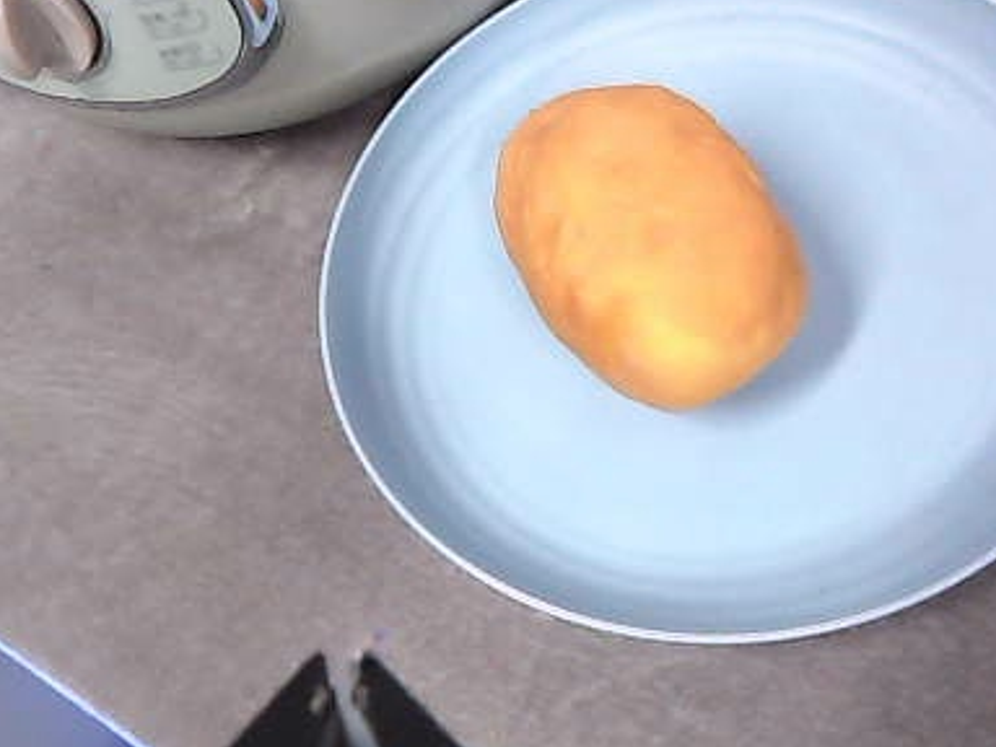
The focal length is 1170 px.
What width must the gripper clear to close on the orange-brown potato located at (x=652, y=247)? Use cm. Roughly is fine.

6 cm.

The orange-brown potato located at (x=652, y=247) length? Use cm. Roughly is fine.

8 cm.

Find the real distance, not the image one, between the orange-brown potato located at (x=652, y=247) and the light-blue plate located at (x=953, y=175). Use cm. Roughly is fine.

10 cm.

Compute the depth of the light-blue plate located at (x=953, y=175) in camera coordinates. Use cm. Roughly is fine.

31 cm.

